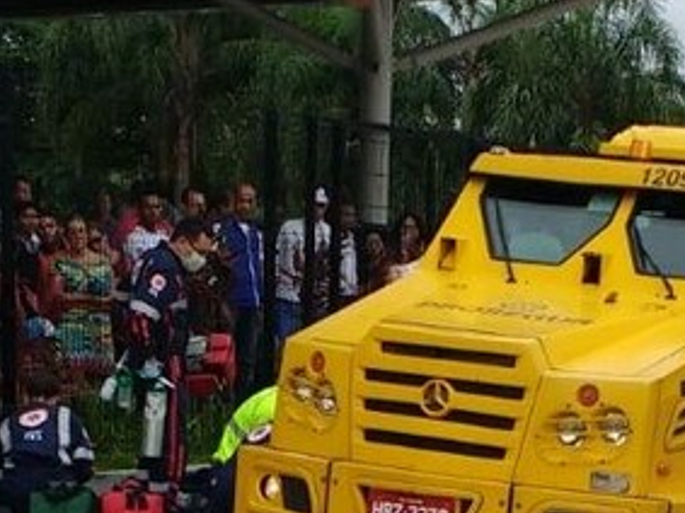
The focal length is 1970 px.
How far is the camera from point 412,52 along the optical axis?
28.4 metres

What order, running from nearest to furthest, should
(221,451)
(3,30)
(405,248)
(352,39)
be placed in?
(221,451) → (405,248) → (352,39) → (3,30)

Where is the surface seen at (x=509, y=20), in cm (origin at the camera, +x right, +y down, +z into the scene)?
(244, -344, 2857)

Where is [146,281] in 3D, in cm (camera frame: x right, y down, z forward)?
(-120, 15, 1205)

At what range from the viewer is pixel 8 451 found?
11183 millimetres

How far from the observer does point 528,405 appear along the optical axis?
27.2 ft

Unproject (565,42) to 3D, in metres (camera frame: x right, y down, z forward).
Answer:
(5.04, -4.85, 44.33)

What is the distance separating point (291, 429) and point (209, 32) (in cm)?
3778

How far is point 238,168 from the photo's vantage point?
43.3 m

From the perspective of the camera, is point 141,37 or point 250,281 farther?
point 141,37

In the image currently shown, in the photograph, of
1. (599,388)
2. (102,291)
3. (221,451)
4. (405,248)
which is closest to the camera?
(599,388)

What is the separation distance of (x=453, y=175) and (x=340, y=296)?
1346mm

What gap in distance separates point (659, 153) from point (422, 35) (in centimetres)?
3583

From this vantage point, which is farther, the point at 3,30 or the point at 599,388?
the point at 3,30

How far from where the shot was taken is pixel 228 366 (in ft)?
48.8

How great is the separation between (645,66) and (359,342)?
37.2 meters

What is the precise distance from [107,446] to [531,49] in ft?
101

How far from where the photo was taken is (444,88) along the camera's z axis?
146 ft

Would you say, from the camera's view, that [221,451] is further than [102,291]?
No

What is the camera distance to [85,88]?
4669 cm

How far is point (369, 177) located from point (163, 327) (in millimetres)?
2594

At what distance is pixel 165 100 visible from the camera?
46177 mm

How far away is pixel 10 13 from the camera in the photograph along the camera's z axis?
37956 mm
